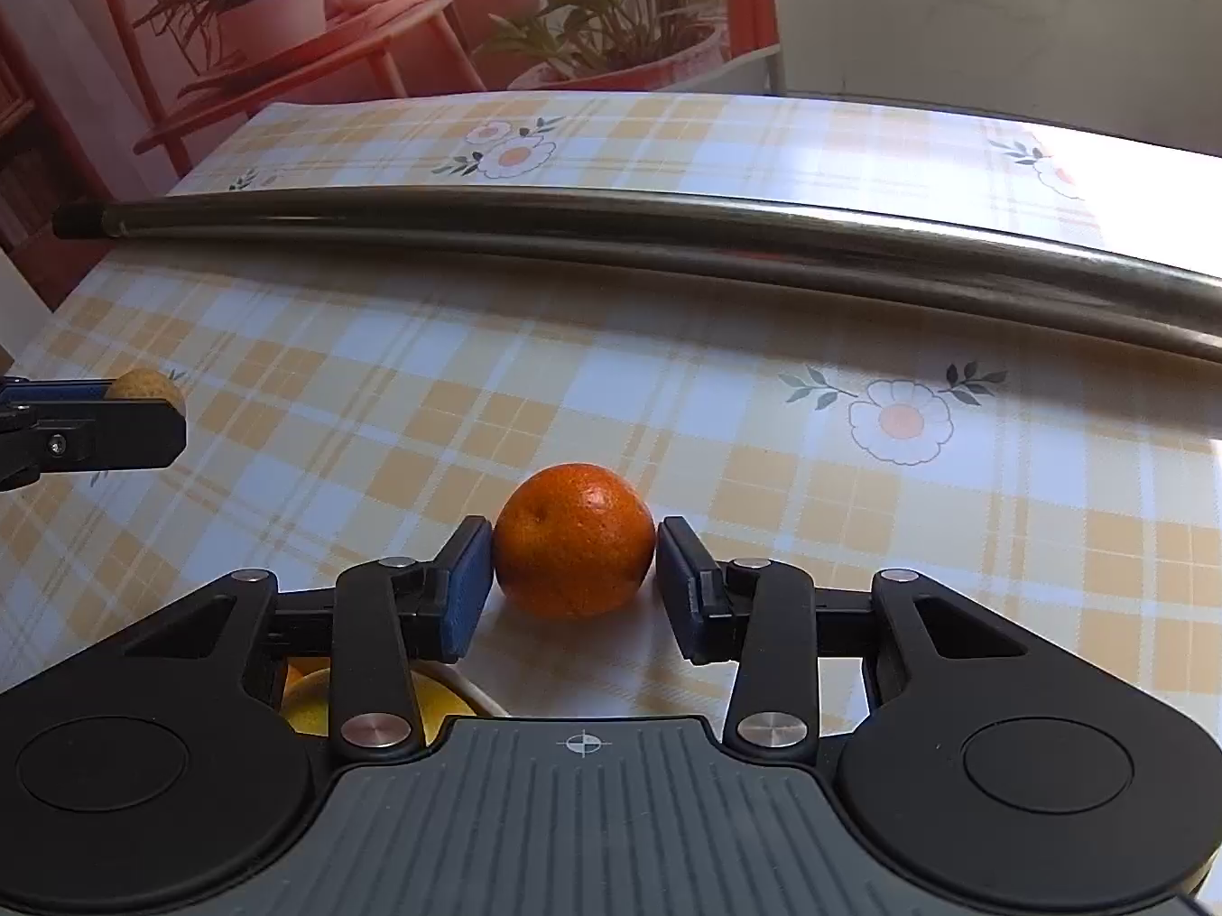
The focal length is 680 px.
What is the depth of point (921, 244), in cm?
18.4
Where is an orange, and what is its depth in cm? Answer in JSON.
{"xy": [573, 540], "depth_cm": 13.1}
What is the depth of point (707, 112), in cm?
31.6
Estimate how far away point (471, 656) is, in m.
0.163
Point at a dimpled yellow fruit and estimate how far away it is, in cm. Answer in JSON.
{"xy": [137, 384], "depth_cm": 16.3}
